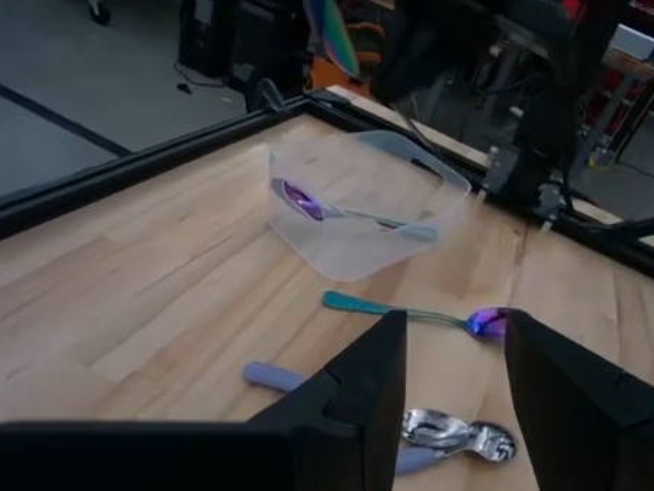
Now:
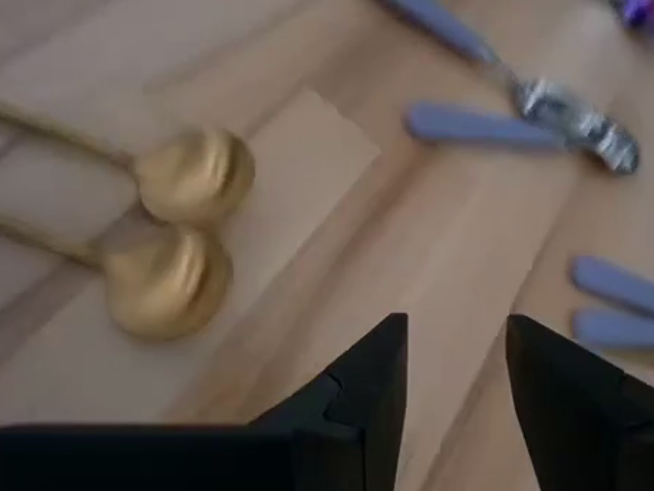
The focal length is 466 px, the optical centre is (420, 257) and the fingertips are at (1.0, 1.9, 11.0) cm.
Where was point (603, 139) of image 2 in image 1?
[478, 440]
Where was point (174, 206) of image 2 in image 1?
out of view
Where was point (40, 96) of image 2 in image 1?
out of view
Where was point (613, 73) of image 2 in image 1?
[475, 377]
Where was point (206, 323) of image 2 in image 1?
out of view
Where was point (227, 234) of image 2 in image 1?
out of view
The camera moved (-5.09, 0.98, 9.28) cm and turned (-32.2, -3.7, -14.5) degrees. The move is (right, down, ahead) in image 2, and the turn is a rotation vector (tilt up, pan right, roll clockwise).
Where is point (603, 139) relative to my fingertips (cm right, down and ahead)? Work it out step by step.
Match in image 1: (478, 440)
Lens distortion: small
Corrected for the turn = (478, 440) rotated by (32.2, 3.7, 14.5) degrees = (492, 183)
Disparity in x = 492 - 603 = -111 px
Pixels from centre = 492 - 420 = 72 px
Depth = (focal length * move right - pixels from centre * move ahead) / disparity = (466 * (-5.09) - 72 * 9.28) / (-111) = (-2371.94 - 668.16) / (-111) = -3040.1 / (-111) = 27.4 cm
Right of the camera = (x - centre x) * depth / focal length = (603 - 420) * 27.4 / 466 = 10.8 cm
Down from the camera = (y - centre y) * depth / focal length = (139 - 257) * 27.4 / 466 = -6.9 cm
From the fingertips = (right, down, depth) - fingertips = (10.8, -6.9, 27.4) - (1.0, 1.9, 11.0) = (9.8, -8.8, 16.4) cm
Between the fingers? no
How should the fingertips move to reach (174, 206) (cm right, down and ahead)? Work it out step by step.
Match in image 1: out of view, so can't triangulate
Estimated depth ≈ 15.6 cm
Right of the camera = (x - centre x) * depth / focal length = (174 - 420) * 15.6 / 466 = -8.2 cm
Down from the camera = (y - centre y) * depth / focal length = (206 - 257) * 15.6 / 466 = -1.7 cm
From the fingertips = (right, down, depth) - fingertips = (-8.2, -1.7, 15.6) - (1.0, 1.9, 11.0) = (-9.2, -3.6, 4.6) cm
Between the fingers? no
